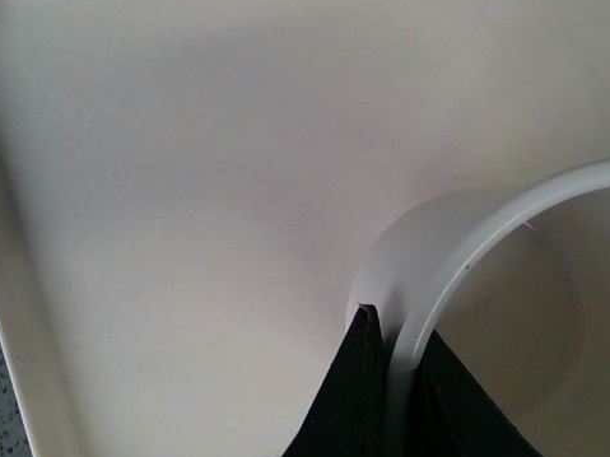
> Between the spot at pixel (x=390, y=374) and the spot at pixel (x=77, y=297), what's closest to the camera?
spot at pixel (x=390, y=374)
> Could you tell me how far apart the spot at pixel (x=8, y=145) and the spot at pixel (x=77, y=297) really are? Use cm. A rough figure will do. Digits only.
6
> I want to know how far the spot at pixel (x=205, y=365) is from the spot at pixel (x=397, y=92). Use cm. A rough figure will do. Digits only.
13
